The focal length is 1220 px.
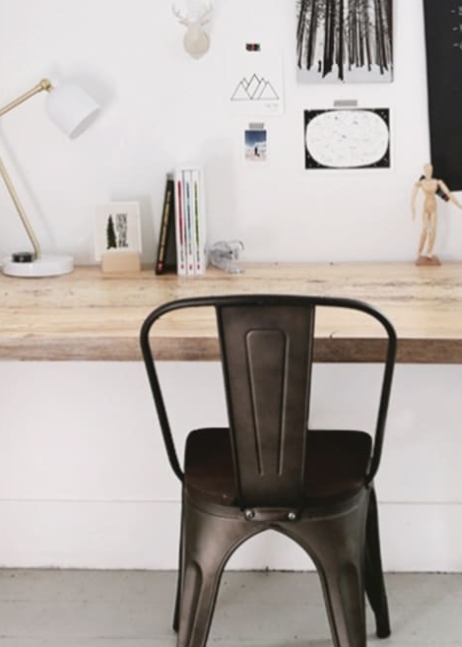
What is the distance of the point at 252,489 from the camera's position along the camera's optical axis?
8.00ft

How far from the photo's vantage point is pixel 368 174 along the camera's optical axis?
3.07m

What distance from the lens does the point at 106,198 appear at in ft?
10.3

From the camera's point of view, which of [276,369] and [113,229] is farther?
[113,229]

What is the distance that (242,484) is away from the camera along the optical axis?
2.43m

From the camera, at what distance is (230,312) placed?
2.28 m

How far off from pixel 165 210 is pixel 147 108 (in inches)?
11.0

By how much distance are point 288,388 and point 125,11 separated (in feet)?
3.95

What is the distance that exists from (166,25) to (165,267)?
61 centimetres

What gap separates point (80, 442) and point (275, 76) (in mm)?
1099

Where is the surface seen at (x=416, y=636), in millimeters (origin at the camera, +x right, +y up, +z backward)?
(438, -734, -2955)

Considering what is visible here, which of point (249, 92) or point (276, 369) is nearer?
point (276, 369)

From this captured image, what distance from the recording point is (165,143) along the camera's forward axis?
10.1 feet

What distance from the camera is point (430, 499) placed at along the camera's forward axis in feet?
10.6

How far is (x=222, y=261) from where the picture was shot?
302 centimetres

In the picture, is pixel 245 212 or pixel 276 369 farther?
pixel 245 212

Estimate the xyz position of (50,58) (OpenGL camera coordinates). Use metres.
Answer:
(-0.46, 0.68, -3.06)

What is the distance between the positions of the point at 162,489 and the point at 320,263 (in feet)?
2.44

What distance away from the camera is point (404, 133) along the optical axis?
304cm

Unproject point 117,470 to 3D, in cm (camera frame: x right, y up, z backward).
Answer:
(-30, -39, -330)

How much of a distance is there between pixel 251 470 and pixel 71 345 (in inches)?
18.3
